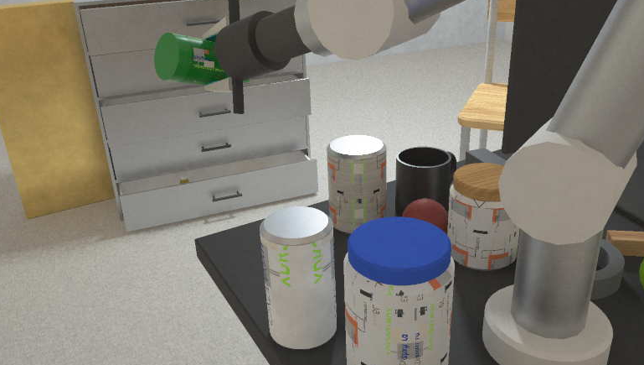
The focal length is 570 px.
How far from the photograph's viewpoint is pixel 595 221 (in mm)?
410

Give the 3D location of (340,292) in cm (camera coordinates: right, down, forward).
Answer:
(2.0, 11.8, 61.5)

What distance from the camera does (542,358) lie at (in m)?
0.471

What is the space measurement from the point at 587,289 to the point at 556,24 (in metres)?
0.301

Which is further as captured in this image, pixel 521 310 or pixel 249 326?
pixel 249 326

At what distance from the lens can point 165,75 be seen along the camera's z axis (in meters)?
0.616

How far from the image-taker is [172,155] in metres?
2.134

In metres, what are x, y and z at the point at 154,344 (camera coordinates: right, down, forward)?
(-0.451, 0.435, 1.538)

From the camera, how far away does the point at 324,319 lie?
0.526 m

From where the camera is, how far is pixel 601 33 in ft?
1.283

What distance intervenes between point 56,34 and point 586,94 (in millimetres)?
2043

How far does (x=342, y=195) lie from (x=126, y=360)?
1.050 metres

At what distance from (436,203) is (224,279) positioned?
26.2 centimetres

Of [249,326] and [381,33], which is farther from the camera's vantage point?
[249,326]

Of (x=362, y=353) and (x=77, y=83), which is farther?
(x=77, y=83)

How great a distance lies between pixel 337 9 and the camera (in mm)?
456

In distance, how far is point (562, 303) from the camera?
47.0 centimetres
